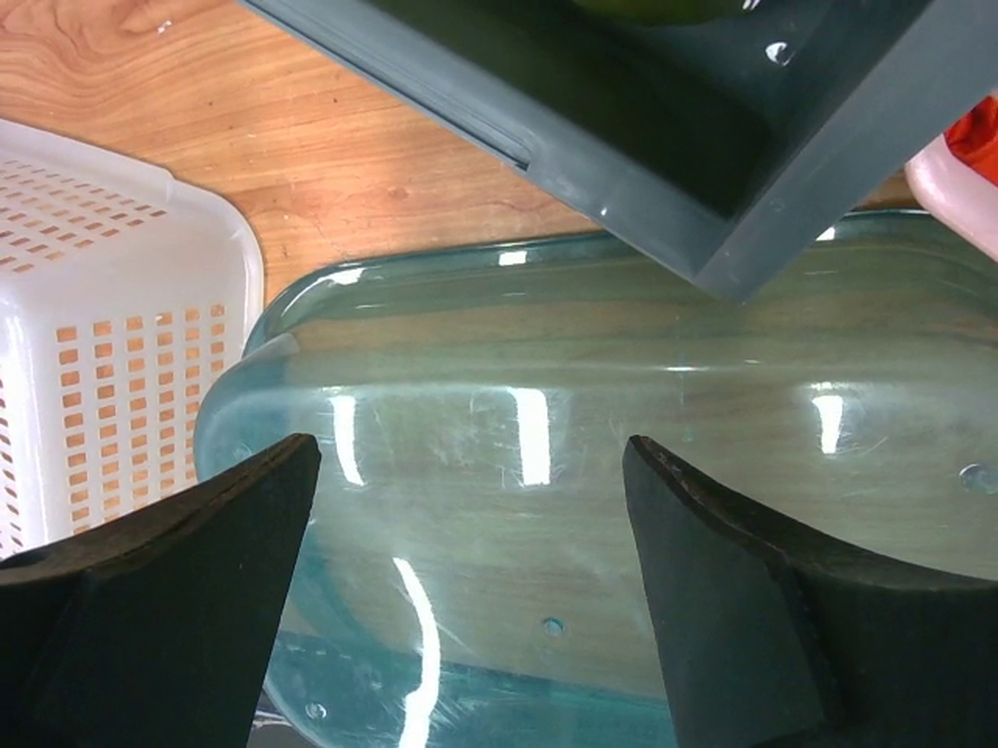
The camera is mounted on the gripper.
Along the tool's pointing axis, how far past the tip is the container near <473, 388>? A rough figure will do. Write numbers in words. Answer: four centimetres
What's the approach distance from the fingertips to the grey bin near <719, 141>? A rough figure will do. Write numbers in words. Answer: nine centimetres
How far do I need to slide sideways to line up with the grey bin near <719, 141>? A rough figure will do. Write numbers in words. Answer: eight centimetres right
